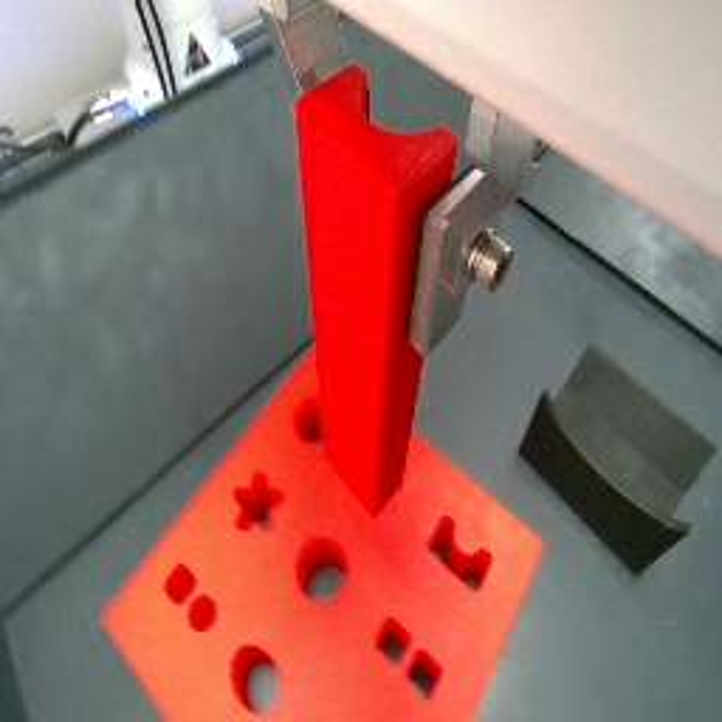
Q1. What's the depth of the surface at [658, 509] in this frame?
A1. 0.379m.

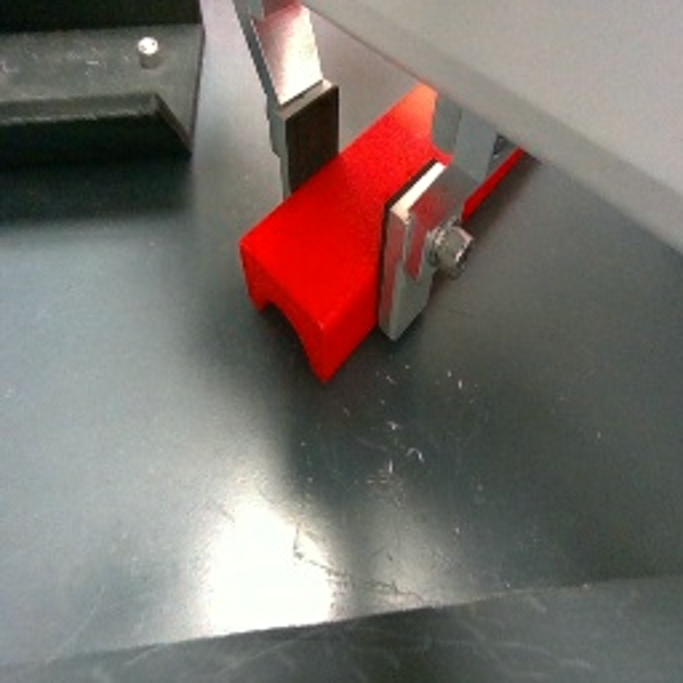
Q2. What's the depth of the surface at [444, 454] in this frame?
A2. 0.126m.

